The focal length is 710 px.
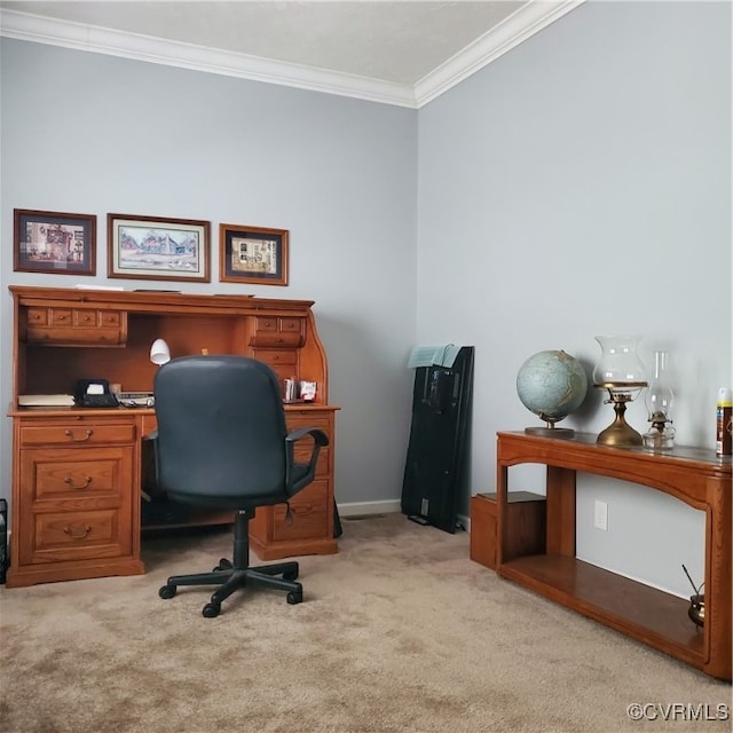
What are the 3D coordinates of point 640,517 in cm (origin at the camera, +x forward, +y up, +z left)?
(302, -64, -116)

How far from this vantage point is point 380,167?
4.63 m

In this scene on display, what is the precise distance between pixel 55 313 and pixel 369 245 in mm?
1982

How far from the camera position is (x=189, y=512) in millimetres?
3992

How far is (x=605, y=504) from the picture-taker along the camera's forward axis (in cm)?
321

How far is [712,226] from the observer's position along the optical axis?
2689 mm

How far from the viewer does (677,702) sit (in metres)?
2.09

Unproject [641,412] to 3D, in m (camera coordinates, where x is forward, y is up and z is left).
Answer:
(3.01, -0.20, -1.16)

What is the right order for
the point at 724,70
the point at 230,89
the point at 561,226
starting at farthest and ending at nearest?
1. the point at 230,89
2. the point at 561,226
3. the point at 724,70

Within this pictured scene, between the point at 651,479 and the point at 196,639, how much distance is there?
5.54 ft

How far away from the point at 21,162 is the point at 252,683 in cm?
296

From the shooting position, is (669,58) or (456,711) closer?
(456,711)

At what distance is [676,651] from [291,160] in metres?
3.34

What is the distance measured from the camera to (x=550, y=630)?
8.62 feet

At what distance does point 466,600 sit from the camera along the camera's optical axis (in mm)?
2945

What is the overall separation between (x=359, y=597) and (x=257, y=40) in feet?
9.88

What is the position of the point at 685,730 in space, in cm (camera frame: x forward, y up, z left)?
(195, -100, -87)

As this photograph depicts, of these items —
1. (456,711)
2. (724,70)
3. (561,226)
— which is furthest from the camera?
(561,226)

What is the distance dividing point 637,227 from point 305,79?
235cm

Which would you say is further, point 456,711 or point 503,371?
point 503,371

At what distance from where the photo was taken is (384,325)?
466cm

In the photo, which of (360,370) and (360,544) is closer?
(360,544)

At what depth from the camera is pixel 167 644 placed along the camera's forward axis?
8.09ft
